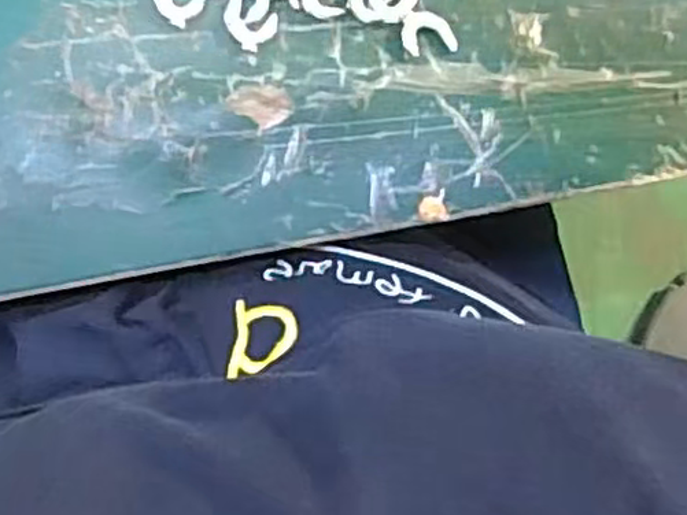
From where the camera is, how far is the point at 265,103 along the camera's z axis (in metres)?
0.296

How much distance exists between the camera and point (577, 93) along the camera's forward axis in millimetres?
316

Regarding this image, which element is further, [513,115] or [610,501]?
[513,115]

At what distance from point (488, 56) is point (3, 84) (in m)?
0.165

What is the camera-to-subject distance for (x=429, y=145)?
308 mm

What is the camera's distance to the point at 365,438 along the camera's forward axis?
179mm

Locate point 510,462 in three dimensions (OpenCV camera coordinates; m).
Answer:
(0.031, 0.038, 0.172)

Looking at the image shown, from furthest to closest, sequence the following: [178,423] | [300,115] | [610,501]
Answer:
[300,115] → [178,423] → [610,501]

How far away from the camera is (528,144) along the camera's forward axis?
1.029 ft

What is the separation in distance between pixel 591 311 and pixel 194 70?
2.920ft

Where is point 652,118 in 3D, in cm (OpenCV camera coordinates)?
(10.9, -5.0, 32.1)

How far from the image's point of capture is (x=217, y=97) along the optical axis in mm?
294

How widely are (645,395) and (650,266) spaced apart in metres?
0.930

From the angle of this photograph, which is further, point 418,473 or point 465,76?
point 465,76

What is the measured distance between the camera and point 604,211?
105.5 cm

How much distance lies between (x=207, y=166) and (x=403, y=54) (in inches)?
3.06

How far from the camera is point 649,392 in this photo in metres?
0.202

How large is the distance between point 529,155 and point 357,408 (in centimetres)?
15.7

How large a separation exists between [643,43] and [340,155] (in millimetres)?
117

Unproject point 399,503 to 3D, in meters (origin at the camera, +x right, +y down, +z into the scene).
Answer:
(0.010, 0.045, 0.168)

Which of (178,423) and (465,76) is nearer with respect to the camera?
(178,423)

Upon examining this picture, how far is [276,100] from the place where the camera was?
0.975 ft

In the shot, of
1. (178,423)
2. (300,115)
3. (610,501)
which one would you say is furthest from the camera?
(300,115)
